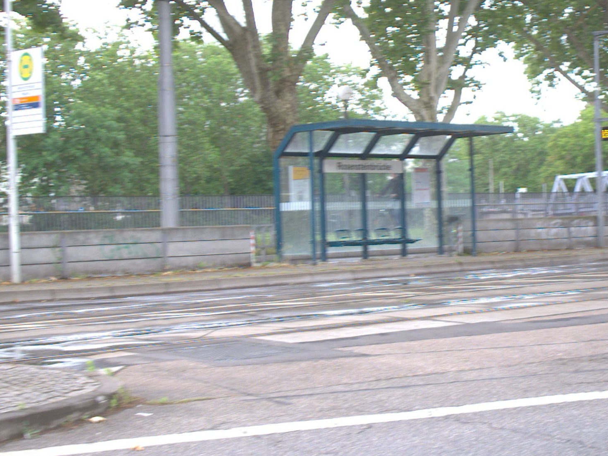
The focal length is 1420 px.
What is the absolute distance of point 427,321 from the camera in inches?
549

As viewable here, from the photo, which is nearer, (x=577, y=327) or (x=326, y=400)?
(x=326, y=400)

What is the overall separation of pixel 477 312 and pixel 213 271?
889 centimetres

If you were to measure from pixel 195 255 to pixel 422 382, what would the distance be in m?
14.7

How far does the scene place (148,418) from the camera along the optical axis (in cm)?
857

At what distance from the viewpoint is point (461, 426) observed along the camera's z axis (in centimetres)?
841

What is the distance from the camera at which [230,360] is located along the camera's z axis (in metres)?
11.1

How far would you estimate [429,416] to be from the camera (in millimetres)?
8775

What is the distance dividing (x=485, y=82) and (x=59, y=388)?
3109 centimetres

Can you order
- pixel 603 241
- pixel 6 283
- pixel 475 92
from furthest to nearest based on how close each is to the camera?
pixel 475 92 → pixel 603 241 → pixel 6 283

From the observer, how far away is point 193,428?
27.2 feet

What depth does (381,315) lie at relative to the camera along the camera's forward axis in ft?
48.1

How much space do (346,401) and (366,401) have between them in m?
0.14

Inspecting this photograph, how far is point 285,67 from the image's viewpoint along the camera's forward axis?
32288 mm

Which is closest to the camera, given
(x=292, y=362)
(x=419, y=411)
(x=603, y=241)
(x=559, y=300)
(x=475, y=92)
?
(x=419, y=411)

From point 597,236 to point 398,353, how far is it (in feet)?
75.4

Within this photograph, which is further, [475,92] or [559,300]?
[475,92]

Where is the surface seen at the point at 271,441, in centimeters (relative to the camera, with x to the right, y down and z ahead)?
(-18, 118, 791)

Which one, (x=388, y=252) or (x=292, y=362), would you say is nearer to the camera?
(x=292, y=362)

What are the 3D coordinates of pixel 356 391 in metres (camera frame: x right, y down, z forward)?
(0.36, 1.10, 9.64)

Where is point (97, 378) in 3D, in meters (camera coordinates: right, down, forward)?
(-1.38, 1.00, 9.47)

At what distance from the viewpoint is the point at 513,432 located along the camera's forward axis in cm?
829

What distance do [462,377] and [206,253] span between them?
14.7m
